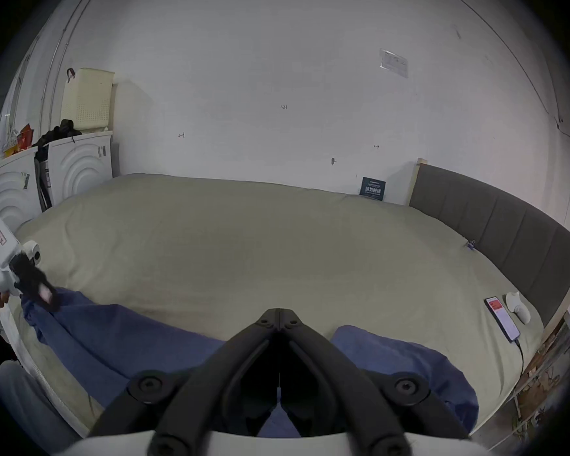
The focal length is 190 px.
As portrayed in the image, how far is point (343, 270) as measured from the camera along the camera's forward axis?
371mm

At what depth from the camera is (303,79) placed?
0.858 m

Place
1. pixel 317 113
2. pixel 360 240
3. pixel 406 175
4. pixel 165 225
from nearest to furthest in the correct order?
pixel 165 225
pixel 360 240
pixel 317 113
pixel 406 175

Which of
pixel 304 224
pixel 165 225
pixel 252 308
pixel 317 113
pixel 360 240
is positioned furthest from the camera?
pixel 317 113

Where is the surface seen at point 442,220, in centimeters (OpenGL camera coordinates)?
(82.4, 3.9, -73.9)

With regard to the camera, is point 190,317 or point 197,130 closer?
point 190,317

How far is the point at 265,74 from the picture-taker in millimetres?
842

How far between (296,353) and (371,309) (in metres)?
0.270

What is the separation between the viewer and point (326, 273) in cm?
35.7

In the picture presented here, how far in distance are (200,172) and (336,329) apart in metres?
1.181

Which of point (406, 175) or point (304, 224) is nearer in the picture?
point (304, 224)

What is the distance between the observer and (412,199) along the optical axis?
3.422 ft

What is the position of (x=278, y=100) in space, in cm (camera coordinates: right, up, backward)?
(-3.3, 74.2, -91.8)

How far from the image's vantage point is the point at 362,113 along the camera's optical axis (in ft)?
3.073

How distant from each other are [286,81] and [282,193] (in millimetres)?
690

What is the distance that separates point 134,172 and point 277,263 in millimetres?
1431

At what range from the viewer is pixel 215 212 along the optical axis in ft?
1.861

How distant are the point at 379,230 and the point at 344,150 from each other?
26.02 inches

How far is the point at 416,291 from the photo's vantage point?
32.2 cm

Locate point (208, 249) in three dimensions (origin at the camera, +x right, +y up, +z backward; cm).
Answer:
(-16.5, -4.7, -37.6)

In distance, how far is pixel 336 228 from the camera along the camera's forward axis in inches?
22.16

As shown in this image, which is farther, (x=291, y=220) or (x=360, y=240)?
(x=291, y=220)

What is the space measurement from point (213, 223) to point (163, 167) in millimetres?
962
